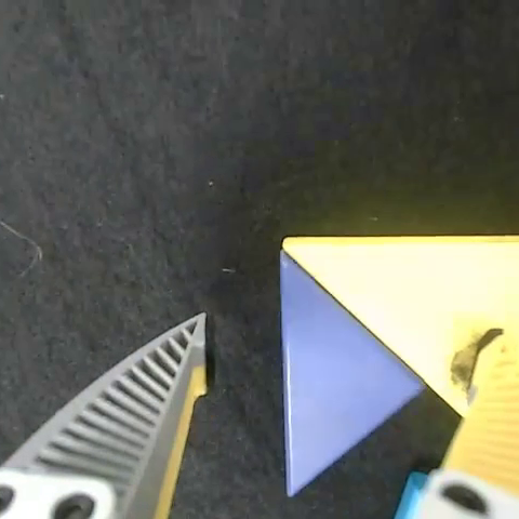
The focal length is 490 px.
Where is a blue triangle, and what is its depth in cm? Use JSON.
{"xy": [345, 383], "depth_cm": 11.7}
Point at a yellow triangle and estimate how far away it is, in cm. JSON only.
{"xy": [429, 296], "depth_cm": 11.0}
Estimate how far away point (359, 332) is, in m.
0.114
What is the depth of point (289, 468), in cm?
12.7
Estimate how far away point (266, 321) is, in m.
0.118
